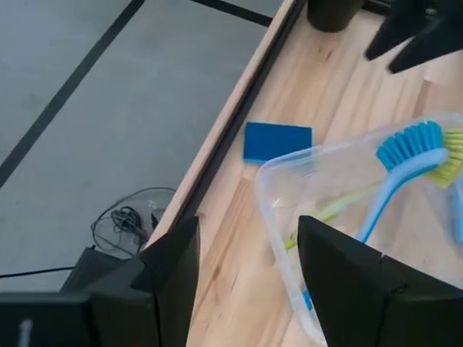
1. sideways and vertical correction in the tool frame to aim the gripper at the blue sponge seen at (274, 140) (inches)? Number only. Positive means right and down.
(+2.8, +2.3)
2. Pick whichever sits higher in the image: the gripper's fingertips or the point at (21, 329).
the gripper's fingertips
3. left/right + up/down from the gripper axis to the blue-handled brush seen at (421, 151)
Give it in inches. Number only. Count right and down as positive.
(+7.6, +1.1)
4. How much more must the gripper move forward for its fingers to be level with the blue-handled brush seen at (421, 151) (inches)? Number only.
8.4
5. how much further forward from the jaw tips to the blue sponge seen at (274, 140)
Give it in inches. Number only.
15.2
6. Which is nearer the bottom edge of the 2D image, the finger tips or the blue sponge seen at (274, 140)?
the finger tips
